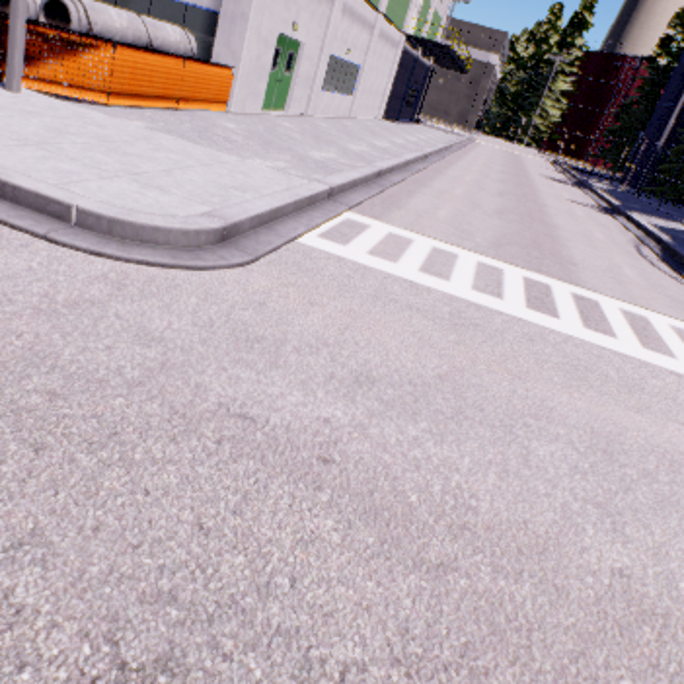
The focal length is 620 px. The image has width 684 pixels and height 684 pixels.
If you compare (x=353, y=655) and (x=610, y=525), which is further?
(x=610, y=525)

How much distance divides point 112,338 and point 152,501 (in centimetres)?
164

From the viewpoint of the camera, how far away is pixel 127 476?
2873mm

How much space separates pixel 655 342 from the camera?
815 centimetres

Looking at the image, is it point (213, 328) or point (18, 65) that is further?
point (18, 65)

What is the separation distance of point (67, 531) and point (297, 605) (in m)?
0.99

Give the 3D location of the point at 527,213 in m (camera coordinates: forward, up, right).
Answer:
(17.01, 3.39, 4.84)

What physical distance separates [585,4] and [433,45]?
141ft

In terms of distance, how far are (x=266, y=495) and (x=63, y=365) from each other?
151 centimetres

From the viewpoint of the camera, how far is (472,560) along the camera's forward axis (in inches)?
122

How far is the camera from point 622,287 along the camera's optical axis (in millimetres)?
10965

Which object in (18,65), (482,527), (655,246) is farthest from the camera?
(655,246)

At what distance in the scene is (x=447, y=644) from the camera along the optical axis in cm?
255

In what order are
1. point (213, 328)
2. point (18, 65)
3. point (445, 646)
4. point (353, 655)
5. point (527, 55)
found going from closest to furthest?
1. point (353, 655)
2. point (445, 646)
3. point (213, 328)
4. point (18, 65)
5. point (527, 55)

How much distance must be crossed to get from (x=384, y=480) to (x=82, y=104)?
11724 mm

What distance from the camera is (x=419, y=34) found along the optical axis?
4511 cm

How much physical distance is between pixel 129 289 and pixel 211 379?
1.42 meters

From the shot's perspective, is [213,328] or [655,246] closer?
[213,328]

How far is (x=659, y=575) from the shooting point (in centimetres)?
346

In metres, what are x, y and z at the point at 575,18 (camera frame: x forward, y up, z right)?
(75.22, 37.38, 26.78)

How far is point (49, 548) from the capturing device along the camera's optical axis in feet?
7.73

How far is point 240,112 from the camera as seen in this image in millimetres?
19083

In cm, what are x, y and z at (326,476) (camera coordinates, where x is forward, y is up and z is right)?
(336, -73, -9)
